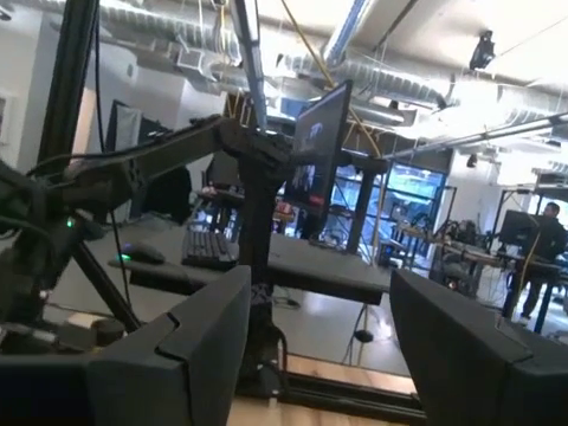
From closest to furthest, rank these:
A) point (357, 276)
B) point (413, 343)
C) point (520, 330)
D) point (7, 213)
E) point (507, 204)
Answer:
1. point (520, 330)
2. point (413, 343)
3. point (7, 213)
4. point (357, 276)
5. point (507, 204)

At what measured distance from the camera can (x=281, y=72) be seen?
4.786 metres

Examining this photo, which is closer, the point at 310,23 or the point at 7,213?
the point at 7,213

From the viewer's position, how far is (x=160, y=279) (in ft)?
3.294

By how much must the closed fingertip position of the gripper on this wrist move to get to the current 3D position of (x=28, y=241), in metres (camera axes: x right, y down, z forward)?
(-0.275, 0.011, 0.289)

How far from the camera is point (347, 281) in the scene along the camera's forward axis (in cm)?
104.4

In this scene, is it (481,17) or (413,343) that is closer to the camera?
(413,343)

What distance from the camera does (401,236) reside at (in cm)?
527.0

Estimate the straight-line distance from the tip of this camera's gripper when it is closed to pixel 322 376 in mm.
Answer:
703

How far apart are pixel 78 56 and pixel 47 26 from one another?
5.291 metres

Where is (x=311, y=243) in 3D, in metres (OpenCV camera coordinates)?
(0.110, 0.119, 1.506)

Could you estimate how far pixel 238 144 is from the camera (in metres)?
0.542

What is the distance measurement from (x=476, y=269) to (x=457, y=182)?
1.255 m

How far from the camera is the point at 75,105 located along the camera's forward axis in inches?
23.78

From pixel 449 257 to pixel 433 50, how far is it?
2.537 metres

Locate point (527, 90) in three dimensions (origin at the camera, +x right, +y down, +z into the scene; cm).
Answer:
(270.0, -135.8, 416.4)

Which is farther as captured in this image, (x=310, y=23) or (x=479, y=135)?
(x=479, y=135)

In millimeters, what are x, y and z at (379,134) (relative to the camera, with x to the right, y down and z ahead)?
(1340, -1103, 5359)

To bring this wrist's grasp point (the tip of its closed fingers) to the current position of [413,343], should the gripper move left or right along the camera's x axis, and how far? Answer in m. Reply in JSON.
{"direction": "right", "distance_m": 0.017}

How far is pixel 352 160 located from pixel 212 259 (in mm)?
597

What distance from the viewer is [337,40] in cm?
382.8

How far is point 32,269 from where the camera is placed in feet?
1.272

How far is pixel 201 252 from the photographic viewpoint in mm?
1159

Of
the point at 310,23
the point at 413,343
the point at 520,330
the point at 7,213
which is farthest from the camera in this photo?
the point at 310,23

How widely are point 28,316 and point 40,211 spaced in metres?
0.108

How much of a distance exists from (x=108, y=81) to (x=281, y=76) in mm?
2258

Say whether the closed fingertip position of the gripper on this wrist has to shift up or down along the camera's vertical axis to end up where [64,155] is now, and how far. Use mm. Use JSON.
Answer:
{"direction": "up", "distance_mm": 107}
